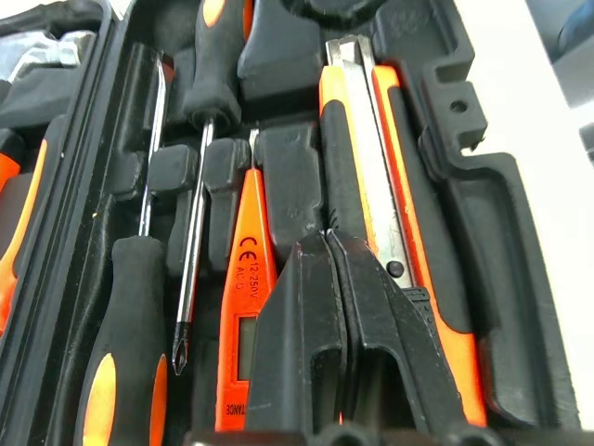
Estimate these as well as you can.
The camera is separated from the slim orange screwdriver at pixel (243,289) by 11.2 cm.
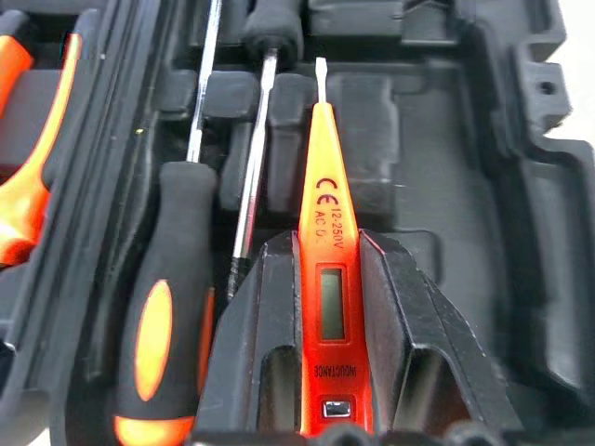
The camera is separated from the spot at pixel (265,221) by 12.6 cm.
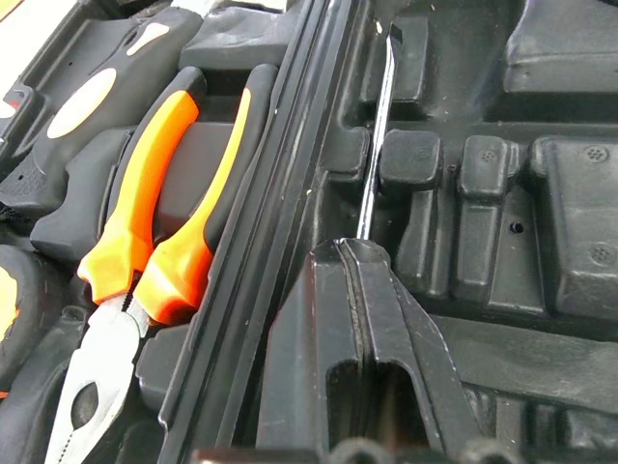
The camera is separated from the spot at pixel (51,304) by 13.1 cm.
